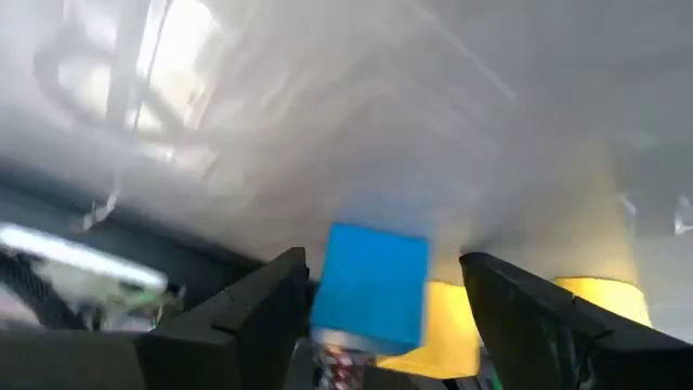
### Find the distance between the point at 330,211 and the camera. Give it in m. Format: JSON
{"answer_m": 0.100}

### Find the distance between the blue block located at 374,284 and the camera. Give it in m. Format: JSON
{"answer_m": 0.094}

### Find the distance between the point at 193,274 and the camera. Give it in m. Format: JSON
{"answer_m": 0.135}

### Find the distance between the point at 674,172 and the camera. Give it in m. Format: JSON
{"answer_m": 0.065}

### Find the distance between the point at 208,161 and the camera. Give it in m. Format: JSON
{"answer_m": 0.087}

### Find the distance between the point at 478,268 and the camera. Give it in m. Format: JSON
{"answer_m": 0.094}

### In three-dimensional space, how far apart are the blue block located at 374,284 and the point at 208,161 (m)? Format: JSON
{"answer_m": 0.053}

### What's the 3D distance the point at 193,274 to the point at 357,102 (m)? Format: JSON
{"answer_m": 0.105}

